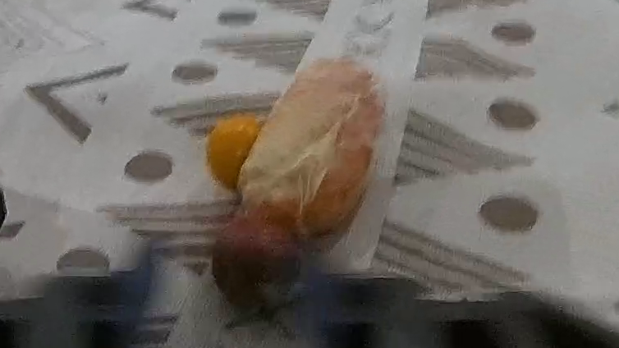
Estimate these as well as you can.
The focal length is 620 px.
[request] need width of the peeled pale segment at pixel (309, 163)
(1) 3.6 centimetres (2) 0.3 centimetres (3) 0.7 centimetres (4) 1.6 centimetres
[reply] 1
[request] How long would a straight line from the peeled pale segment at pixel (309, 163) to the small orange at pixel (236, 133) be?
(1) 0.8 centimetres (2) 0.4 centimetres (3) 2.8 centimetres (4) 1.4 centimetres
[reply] 3
